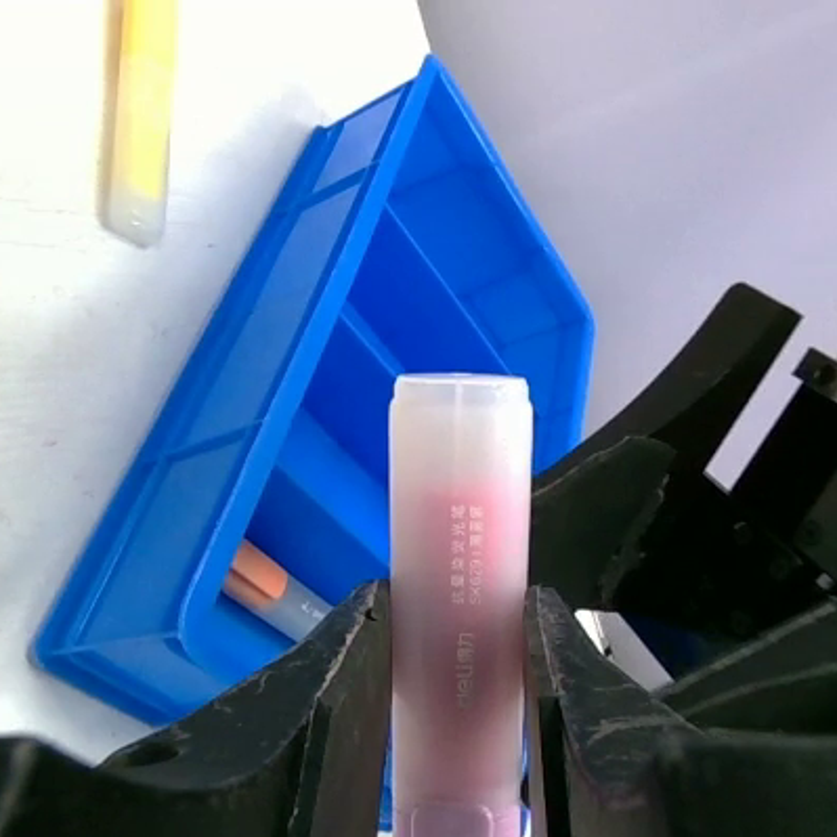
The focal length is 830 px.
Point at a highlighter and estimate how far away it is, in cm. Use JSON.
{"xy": [139, 158], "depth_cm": 33.7}
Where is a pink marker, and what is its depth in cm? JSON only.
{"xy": [460, 428], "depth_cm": 12.9}
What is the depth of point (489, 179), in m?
0.469
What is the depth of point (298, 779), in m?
0.080
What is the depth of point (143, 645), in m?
0.246
